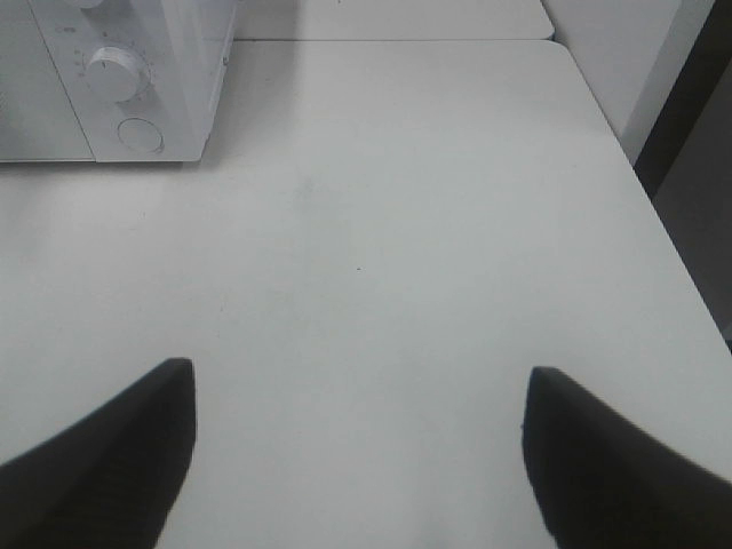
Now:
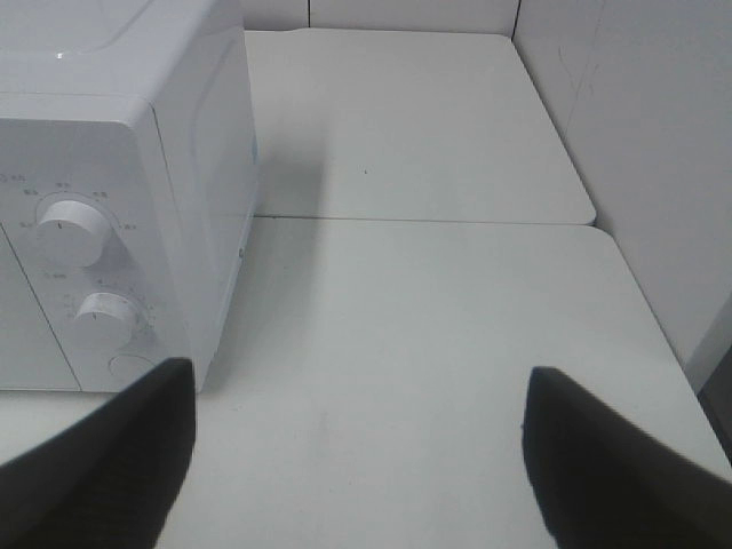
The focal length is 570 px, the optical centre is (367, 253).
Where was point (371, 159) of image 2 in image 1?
out of view
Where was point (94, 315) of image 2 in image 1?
[103, 62]
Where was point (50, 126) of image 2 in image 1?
out of view
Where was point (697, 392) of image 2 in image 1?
[634, 165]
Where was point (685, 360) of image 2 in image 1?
[621, 131]
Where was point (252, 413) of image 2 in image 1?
[246, 181]
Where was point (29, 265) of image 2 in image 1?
[42, 18]
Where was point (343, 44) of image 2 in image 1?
out of view
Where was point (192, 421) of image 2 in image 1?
on the gripper
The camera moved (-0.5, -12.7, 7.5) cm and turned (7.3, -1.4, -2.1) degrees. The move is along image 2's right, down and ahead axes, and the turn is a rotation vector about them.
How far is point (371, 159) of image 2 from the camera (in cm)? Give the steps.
In image 1: out of view, so can't triangulate
Estimated depth ≈ 71.5 cm
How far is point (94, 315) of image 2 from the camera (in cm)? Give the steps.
In image 1: (103, 62)
Lens distortion: small
With the camera's turn undone = (103, 62) rotated by (-7.3, 1.4, 2.1) degrees = (134, 133)
Shift in y = 133 − 315 = -182 px
Pixels from centre = 133 − 253 = -120 px
Depth = (focal length × move down − pixels from centre × move ahead) ÷ shift = (570 × (-12.7) − (-120) × 7.5) ÷ (-182) = (-7239 − (-900)) ÷ (-182) = -6339 ÷ (-182) = 34.8 cm
